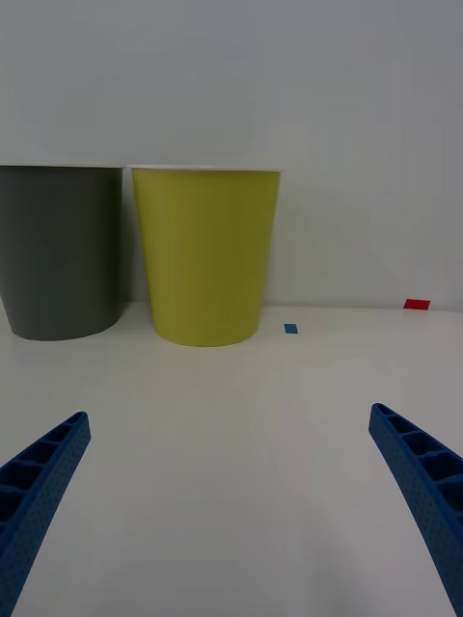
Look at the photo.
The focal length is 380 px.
Input: between the light green bin at (204, 255) and the surface at (41, 454) which is further from camera
Output: The light green bin at (204, 255)
Input: Depth to the gray bin at (60, 252), please.
Output: 47.3 centimetres
Input: camera to the surface at (286, 135) distance pls
Output: 58.0 centimetres
Input: How far away does the surface at (65, 344) sit from the point where this was shot?
Output: 51.0 centimetres
